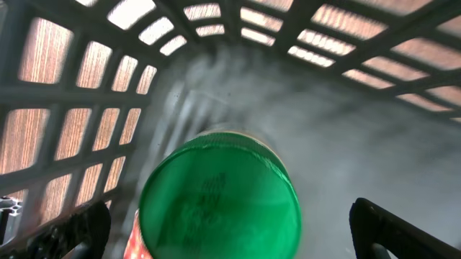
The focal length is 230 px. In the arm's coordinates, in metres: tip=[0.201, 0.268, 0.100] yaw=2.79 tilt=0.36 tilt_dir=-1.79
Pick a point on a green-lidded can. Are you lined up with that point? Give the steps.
Green-lidded can: pixel (219, 198)
Going straight down, the gripper lands at: (228, 212)
Offset right in the picture ≈ -0.004 m
Offset up in the picture ≈ 0.007 m
Picture right, in the arm's axes = (cos(yaw), sin(yaw)) = (cos(2.79), sin(2.79)) = (-0.939, 0.344)
Picture up, in the arm's axes = (-sin(yaw), cos(yaw)) = (-0.344, -0.939)
Move = offset right × picture right + offset up × picture up = -0.004 × (-0.939, 0.344) + 0.007 × (-0.344, -0.939) = (0.001, -0.008) m
New position = tip + move = (0.201, 0.268) + (0.001, -0.008) = (0.202, 0.260) m
Distance to move = √(0.001² + (-0.008)²) = 0.008 m
Lined up (within 0.02 m)? 0.008 < 0.02, so yes
